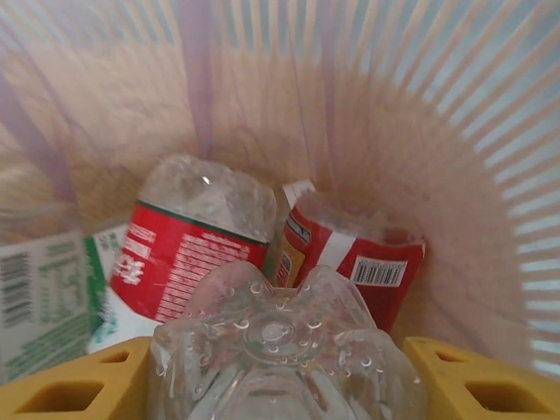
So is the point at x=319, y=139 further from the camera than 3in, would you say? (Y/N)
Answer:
Y
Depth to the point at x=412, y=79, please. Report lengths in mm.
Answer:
114mm
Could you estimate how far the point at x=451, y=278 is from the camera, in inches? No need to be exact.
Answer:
6in
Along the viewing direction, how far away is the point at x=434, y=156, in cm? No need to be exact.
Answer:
14cm
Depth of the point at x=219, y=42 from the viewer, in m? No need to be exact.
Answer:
0.12m
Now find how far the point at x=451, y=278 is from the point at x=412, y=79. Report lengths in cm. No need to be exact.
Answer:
8cm
